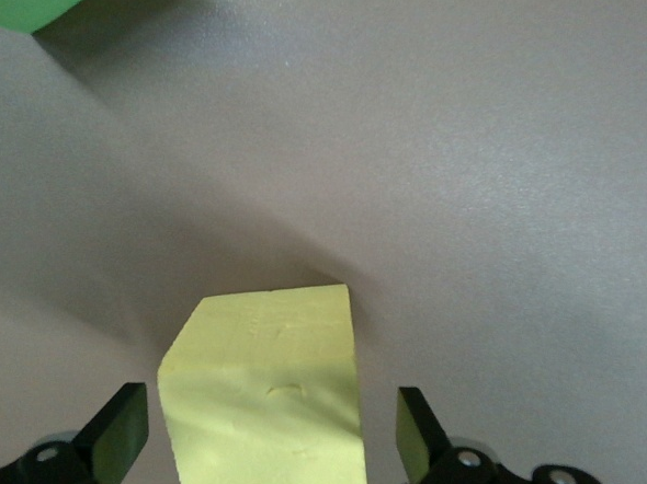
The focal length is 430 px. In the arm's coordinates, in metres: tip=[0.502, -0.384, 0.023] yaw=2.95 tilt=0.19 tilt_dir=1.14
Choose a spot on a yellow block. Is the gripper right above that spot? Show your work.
Yellow block: at (258, 375)
Spot straight below the gripper: (272, 408)
Offset right in the picture ≈ 0.000 m
Offset up in the picture ≈ 0.035 m
Picture right, in the arm's axes = (cos(yaw), sin(yaw)) = (cos(2.95), sin(2.95)) = (-0.982, 0.190)
Picture up, in the arm's axes = (-sin(yaw), cos(yaw)) = (-0.190, -0.982)
Move = offset right * picture right + offset up * picture up = 0.000 * (-0.982, 0.190) + 0.035 * (-0.190, -0.982) = (-0.007, -0.034) m
Target = tip + move = (0.502, -0.384) + (-0.007, -0.034) = (0.495, -0.418) m
Distance to move = sqrt((-0.007)^2 + (-0.034)^2) = 0.035 m
Lined up (within 0.02 m)? 0.035 >= 0.02, so no
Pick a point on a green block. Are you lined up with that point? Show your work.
Green block: at (14, 4)
Spot straight below the gripper: (272, 408)
Offset right in the picture ≈ -0.079 m
Offset up in the picture ≈ 0.144 m
Picture right, in the arm's axes = (cos(yaw), sin(yaw)) = (cos(2.95), sin(2.95)) = (-0.982, 0.190)
Picture up, in the arm's axes = (-sin(yaw), cos(yaw)) = (-0.190, -0.982)
Move = offset right * picture right + offset up * picture up = -0.079 * (-0.982, 0.190) + 0.144 * (-0.190, -0.982) = (0.050, -0.156) m
Target = tip + move = (0.502, -0.384) + (0.050, -0.156) = (0.552, -0.540) m
Distance to move = sqrt(0.050^2 + (-0.156)^2) = 0.164 m
Lined up (within 0.02 m)? 0.164 >= 0.02, so no
